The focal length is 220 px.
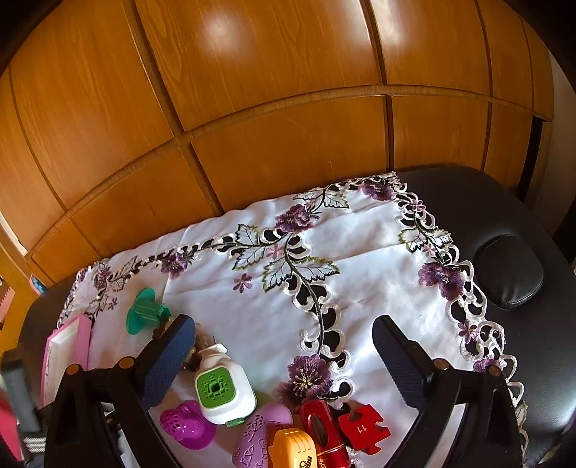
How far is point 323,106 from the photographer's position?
327mm

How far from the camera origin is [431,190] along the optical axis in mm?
312

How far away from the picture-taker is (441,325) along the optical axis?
6.90 inches

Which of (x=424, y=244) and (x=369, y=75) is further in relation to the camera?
(x=369, y=75)

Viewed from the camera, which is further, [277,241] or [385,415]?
[277,241]

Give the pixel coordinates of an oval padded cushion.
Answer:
[508,274]

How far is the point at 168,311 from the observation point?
252 millimetres

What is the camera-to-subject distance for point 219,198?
429 millimetres

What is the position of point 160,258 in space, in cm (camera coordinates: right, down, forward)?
(-22.1, 1.3, 35.3)

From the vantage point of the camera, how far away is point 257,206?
1.248 ft

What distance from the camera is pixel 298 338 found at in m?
0.213

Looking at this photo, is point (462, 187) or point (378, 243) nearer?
point (378, 243)

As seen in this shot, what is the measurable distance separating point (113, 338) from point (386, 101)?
2.088ft

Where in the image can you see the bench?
[522, 364]

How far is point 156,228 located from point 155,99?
284mm

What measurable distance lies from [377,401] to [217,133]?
1.430ft

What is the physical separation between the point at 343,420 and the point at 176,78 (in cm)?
49.1

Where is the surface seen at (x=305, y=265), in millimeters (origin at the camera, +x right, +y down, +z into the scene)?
(27, 18, 274)

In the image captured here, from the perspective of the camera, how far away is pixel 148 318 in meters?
0.238
